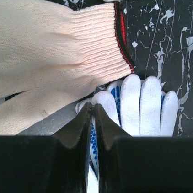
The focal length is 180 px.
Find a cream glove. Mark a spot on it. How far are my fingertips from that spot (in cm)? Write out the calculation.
Where the fingertips would meet: at (93, 107), depth ≈ 14.9 cm
Cream glove: at (19, 60), depth ≈ 14.4 cm
Forward = object depth - fingertip depth = 14.4 - 14.9 = -0.5 cm
Right of the fingertips ≈ -5.9 cm
Down from the fingertips ≈ -3.8 cm
Straight-line distance = sqrt(forward^2 + right^2 + down^2) = sqrt((-0.5)^2 + (-5.9)^2 + (-3.8)^2) = 7.0 cm
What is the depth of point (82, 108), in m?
0.130
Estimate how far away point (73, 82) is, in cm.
16.7
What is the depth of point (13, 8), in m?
0.143
